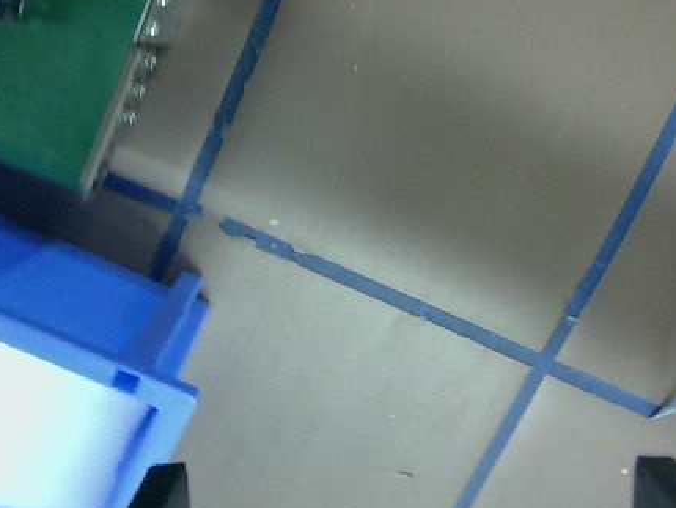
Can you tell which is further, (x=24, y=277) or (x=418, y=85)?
(x=418, y=85)

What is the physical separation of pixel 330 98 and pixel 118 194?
13.4cm

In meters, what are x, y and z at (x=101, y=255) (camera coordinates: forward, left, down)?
(0.431, 0.139, 0.001)

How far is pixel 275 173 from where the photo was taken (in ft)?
1.38

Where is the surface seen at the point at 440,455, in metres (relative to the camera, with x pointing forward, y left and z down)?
(0.468, -0.065, 0.127)

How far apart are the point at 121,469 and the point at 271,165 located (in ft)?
0.64

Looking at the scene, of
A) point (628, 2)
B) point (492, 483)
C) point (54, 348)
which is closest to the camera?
point (54, 348)

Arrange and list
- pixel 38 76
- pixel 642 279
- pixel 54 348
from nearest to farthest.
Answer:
pixel 54 348
pixel 38 76
pixel 642 279

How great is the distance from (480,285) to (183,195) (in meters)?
0.18

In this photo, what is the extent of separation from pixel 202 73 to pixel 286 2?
61mm

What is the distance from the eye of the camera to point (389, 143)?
0.42 meters

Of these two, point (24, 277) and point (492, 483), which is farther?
point (492, 483)

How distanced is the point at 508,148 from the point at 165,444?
0.25 m

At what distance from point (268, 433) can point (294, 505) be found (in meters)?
0.05

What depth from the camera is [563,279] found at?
44.0cm

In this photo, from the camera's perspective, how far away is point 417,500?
0.48 meters

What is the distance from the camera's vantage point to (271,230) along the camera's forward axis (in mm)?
429

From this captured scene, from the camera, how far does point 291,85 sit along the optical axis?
1.337 ft

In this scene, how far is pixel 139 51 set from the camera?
1.093 ft

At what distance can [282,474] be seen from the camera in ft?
1.54

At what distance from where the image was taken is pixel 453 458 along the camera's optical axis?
18.48 inches

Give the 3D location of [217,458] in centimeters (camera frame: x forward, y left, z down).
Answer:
(46.6, 7.5, 12.8)

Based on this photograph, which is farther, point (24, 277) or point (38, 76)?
point (24, 277)
